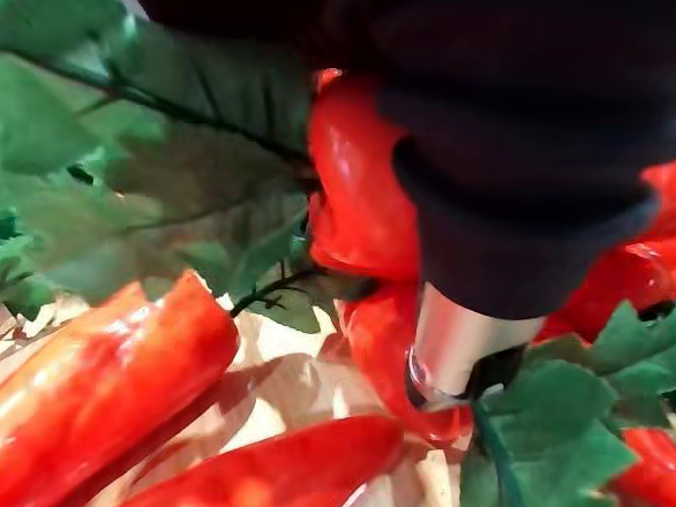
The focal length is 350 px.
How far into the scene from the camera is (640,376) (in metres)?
0.09

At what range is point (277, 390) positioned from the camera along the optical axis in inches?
5.77

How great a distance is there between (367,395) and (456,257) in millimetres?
95

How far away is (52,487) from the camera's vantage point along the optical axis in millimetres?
108

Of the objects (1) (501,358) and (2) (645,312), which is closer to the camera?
(1) (501,358)

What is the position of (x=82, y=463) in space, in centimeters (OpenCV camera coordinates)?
(-8.4, 6.9, 11.3)

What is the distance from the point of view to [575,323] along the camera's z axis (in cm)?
11.6

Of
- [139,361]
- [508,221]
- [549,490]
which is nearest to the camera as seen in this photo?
[508,221]

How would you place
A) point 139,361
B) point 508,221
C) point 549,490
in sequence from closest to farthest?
point 508,221 < point 549,490 < point 139,361

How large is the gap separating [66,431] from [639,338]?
0.17 m

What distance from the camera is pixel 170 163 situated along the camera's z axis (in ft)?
0.24

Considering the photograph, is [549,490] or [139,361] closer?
[549,490]

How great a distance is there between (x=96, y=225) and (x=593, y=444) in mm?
125

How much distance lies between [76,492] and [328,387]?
9.5 centimetres

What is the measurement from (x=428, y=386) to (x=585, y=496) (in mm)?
42

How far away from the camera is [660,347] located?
94mm

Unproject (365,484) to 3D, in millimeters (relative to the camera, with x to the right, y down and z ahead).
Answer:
(9, 73, 108)

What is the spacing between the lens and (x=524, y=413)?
8.9 cm

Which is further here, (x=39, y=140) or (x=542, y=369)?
(x=542, y=369)

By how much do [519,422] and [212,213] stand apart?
0.09 metres

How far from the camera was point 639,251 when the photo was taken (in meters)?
0.11

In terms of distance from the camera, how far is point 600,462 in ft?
0.26

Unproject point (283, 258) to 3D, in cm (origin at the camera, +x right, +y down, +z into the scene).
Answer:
(-1.6, 0.2, 9.9)
